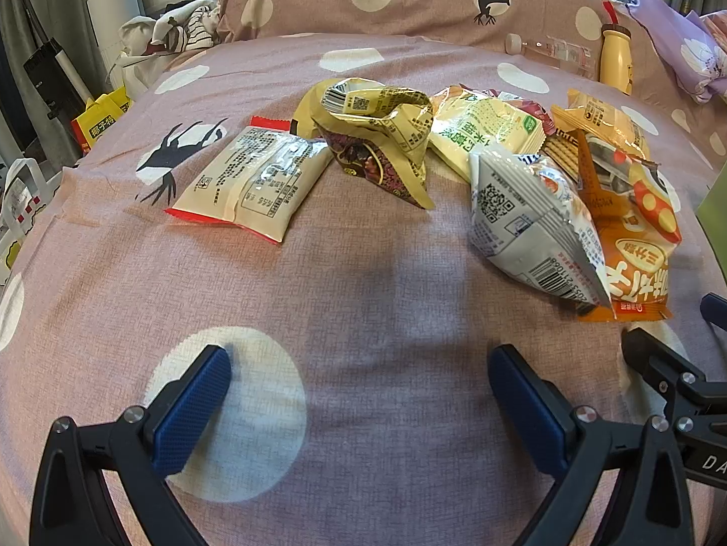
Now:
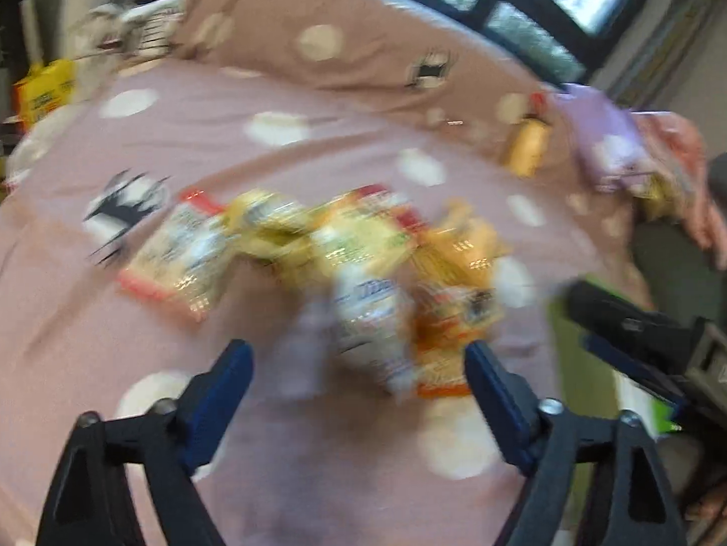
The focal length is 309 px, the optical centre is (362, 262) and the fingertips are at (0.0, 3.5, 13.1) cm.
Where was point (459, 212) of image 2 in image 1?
[584, 98]
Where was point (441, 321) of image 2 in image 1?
[624, 193]
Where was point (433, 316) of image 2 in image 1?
[609, 190]
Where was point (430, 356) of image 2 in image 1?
[615, 252]
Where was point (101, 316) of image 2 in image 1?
[144, 259]
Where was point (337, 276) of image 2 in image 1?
[474, 154]
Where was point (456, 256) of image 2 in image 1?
[604, 131]
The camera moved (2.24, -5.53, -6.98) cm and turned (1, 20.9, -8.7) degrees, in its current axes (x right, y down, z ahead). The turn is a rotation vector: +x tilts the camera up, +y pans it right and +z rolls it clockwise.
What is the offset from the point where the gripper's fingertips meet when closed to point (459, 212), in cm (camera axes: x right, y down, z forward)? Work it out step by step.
Match in image 1: (584, 98)
Lens distortion: too large to triangulate
Depth ≈ 30.2 cm
Right of the camera ≈ 9.9 cm
Down from the camera ≈ -5.1 cm
From the fingertips = (right, down, depth) − fingertips = (9.9, -5.1, 30.2) − (0.0, 3.5, 13.1) = (9.9, -8.6, 17.1) cm
Between the fingers? no
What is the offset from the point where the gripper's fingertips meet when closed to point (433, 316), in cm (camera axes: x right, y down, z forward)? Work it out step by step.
Match in image 1: (609, 190)
Lens distortion: too large to triangulate
Depth ≈ 20.5 cm
Right of the camera ≈ 4.9 cm
Down from the camera ≈ 3.7 cm
From the fingertips = (right, down, depth) − fingertips = (4.9, 3.7, 20.5) − (0.0, 3.5, 13.1) = (4.9, 0.2, 7.4) cm
Between the fingers? no
